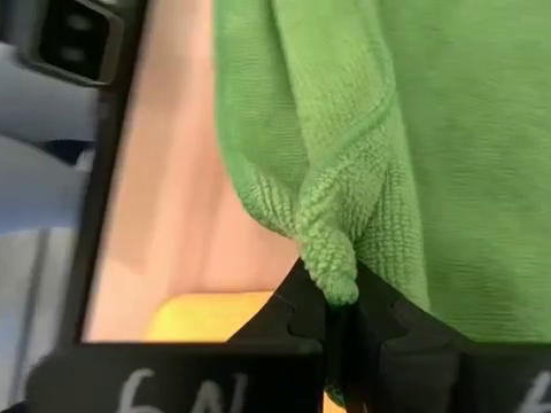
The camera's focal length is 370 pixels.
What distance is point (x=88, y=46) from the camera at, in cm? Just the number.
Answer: 22.3
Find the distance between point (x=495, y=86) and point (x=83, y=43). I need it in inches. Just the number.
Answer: 8.5
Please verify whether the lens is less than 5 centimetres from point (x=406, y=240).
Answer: no
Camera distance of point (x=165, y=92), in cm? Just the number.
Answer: 22.5
